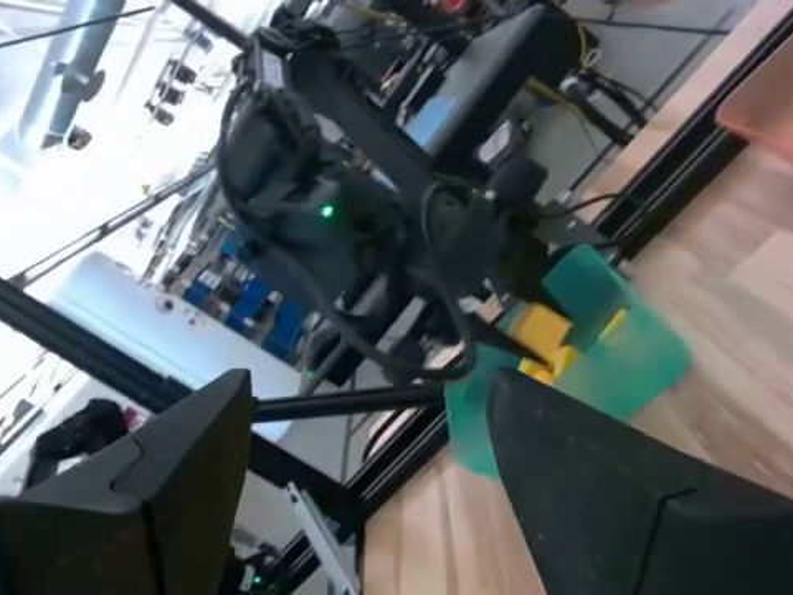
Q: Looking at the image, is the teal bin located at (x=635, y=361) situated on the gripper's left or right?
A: Right.
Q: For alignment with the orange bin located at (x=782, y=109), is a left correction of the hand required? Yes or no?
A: No.
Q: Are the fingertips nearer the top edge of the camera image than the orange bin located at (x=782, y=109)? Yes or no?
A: No.
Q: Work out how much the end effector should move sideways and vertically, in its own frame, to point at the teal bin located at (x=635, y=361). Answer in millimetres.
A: Right 209 mm and down 114 mm.
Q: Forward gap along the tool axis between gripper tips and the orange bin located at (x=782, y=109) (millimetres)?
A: 293 mm.
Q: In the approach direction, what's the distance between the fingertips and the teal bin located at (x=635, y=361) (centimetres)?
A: 23.9 cm.
